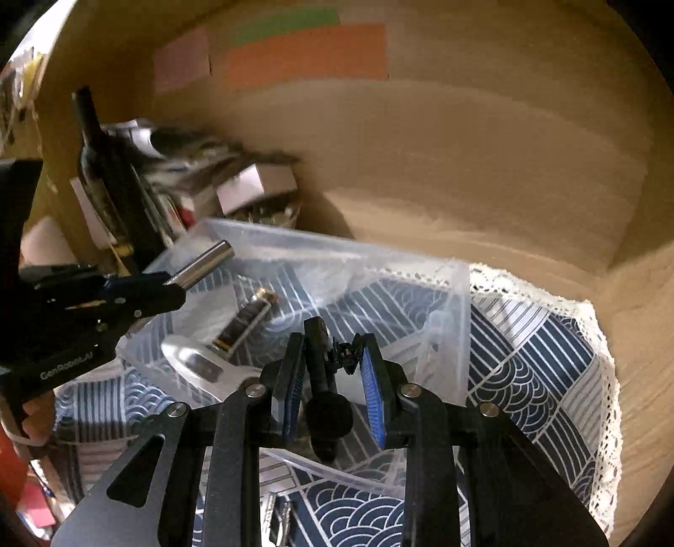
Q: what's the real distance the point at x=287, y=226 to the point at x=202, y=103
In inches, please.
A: 9.3 inches
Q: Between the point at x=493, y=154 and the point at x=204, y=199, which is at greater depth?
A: The point at x=204, y=199
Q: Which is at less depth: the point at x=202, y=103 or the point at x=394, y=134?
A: The point at x=394, y=134
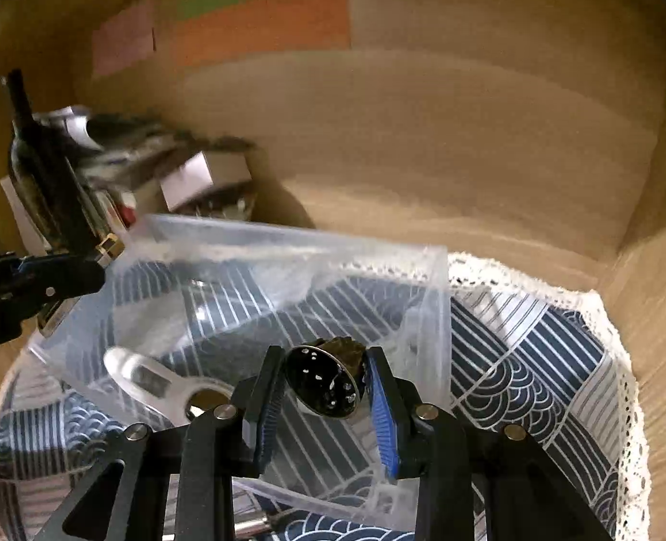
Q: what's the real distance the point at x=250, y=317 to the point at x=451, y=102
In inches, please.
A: 9.9 inches
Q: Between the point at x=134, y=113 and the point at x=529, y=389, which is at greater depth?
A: The point at x=134, y=113
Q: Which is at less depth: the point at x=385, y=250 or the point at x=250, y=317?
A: The point at x=385, y=250
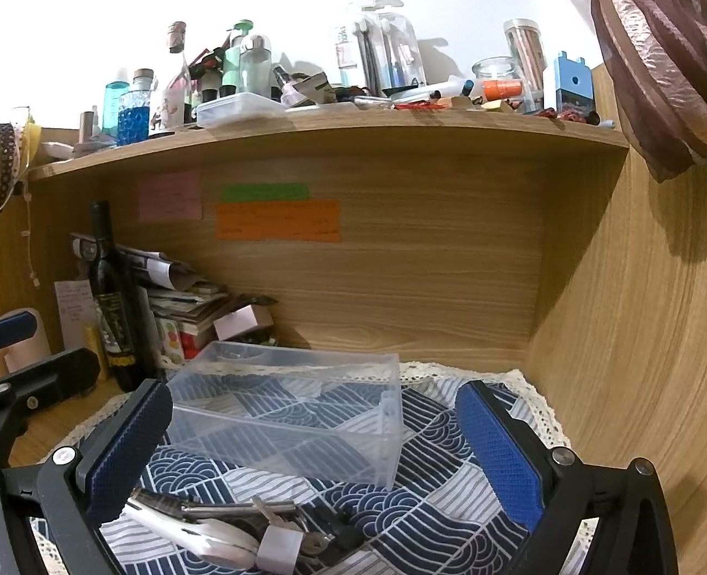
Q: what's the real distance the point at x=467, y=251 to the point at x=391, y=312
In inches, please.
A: 5.9 inches
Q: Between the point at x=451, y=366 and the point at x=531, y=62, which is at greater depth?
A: The point at x=451, y=366
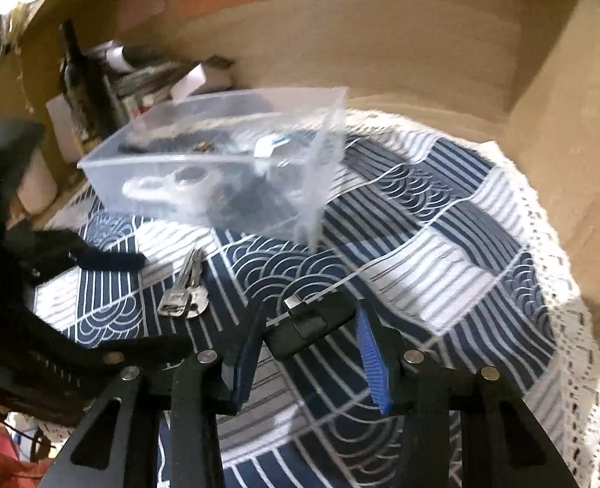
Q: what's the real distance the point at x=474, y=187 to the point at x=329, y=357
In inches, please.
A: 8.7 inches
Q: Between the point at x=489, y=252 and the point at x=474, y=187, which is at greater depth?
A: The point at x=474, y=187
